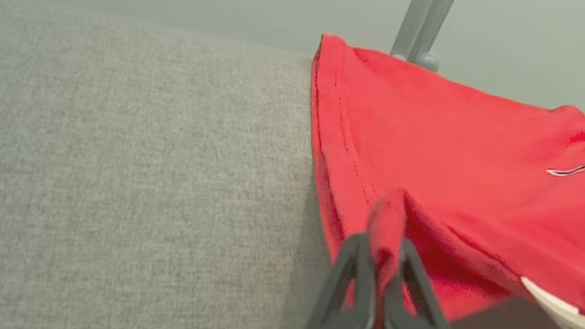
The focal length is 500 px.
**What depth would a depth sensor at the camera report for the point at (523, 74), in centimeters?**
72.9

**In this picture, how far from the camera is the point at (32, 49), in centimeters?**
25.0

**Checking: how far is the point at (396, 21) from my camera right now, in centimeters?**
63.4

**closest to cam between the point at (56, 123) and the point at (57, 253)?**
point at (57, 253)

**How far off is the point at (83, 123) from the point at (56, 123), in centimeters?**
1.0

